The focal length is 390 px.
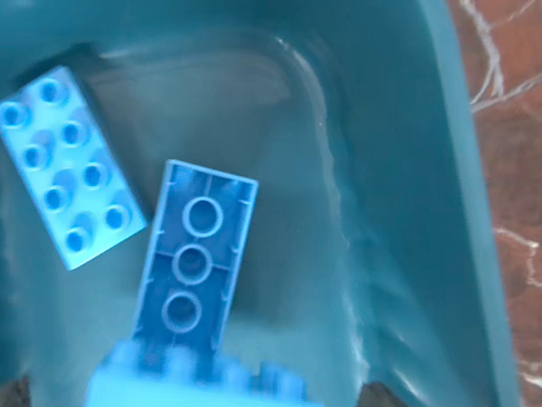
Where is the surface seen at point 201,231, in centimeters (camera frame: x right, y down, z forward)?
(-2.5, 0.9, 13.5)

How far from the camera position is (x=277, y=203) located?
0.535 ft

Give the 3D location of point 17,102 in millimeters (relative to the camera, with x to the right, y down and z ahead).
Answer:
(-92, -34, 125)

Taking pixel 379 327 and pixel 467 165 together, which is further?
pixel 379 327

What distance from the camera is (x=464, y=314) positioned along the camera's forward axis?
114 millimetres

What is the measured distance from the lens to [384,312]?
156 millimetres

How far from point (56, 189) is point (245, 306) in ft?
0.282

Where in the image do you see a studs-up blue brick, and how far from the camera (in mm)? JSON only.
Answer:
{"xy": [66, 167], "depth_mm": 130}

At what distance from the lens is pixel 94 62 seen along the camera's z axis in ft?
0.467

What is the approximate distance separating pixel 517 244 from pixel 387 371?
72mm

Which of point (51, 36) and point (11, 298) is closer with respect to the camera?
point (51, 36)

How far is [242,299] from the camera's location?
0.538 ft

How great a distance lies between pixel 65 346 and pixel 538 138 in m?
0.206

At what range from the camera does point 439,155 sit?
4.31 inches

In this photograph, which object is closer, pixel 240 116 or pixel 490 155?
pixel 240 116

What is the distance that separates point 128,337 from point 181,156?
7.2 centimetres

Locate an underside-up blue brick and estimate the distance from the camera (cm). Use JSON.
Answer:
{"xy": [196, 257], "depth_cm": 13.6}

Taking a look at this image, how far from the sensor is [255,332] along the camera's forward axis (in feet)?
0.543

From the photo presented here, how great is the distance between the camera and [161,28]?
0.448ft
